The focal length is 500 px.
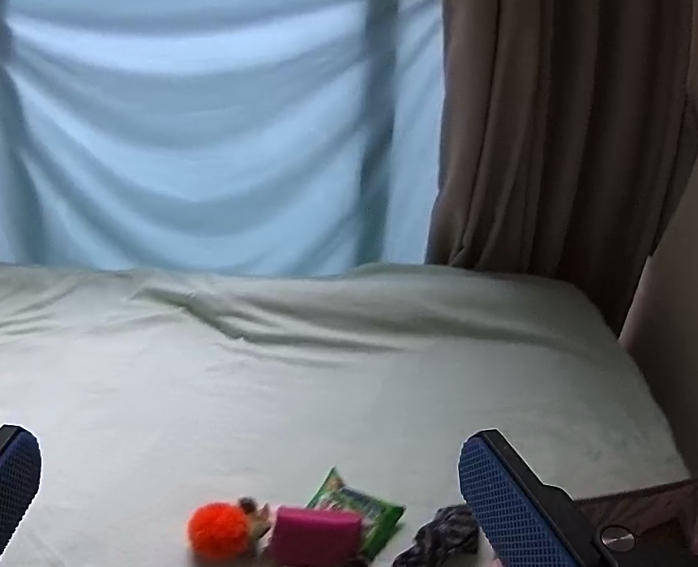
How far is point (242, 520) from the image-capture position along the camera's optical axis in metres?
0.489

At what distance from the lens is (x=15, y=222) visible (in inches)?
41.25

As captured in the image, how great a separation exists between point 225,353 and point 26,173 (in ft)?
2.375

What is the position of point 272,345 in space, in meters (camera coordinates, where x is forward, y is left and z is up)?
(0.780, 0.120, -0.098)

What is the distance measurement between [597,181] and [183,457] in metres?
0.924

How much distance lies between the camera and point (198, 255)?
1.136m

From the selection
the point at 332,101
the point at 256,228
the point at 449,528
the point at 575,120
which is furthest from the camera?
the point at 256,228

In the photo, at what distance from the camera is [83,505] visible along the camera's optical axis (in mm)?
497

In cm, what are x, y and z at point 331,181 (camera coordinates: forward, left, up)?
(107.9, 3.4, 22.4)

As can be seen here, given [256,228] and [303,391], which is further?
[256,228]

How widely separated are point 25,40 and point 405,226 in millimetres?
963

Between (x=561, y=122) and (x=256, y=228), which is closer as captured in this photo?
(x=561, y=122)

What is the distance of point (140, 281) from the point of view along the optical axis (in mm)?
880

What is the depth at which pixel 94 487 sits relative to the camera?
0.524m

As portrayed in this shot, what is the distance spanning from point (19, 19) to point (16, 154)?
336 millimetres

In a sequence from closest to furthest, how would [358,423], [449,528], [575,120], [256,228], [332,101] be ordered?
[449,528] < [358,423] < [575,120] < [332,101] < [256,228]

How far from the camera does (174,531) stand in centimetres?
49.7

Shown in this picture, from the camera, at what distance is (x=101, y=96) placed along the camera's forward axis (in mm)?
919

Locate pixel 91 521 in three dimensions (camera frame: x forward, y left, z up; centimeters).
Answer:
(48.2, 29.4, -28.7)

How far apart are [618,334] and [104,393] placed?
41.59 inches

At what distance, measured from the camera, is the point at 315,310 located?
0.822 metres

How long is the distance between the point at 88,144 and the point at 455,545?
1.044 metres

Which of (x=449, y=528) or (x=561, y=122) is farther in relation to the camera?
(x=561, y=122)
